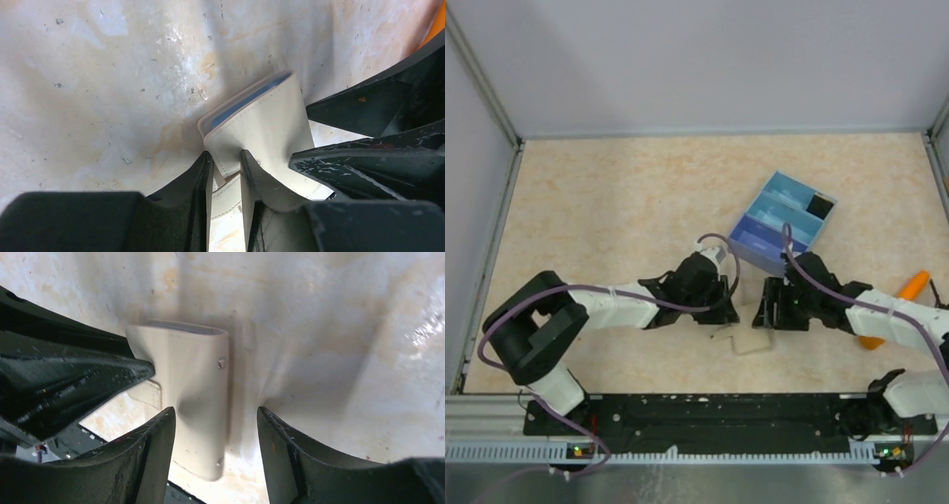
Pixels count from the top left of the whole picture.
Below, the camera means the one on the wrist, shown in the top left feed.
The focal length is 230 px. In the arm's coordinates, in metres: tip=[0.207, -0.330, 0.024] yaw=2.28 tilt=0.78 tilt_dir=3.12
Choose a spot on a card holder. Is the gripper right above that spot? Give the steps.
Card holder: pixel (268, 121)
Going straight down, the gripper lands at: (226, 155)
Offset right in the image ≈ 0.025 m
Offset up in the image ≈ 0.022 m
Image right, in the arm's axes = (cos(yaw), sin(yaw)) = (cos(2.28), sin(2.28)) = (-0.651, 0.759)
Image up, in the arm's axes = (-sin(yaw), cos(yaw)) = (-0.759, -0.651)
Move = offset right · image right + offset up · image up = 0.025 · (-0.651, 0.759) + 0.022 · (-0.759, -0.651) = (-0.033, 0.005) m
Target = tip + move = (0.207, -0.330) + (-0.033, 0.005) = (0.174, -0.325) m
Length of the move = √((-0.033)² + 0.005²) = 0.033 m
Lined up (within 0.02 m)? 0.033 ≥ 0.02, so no
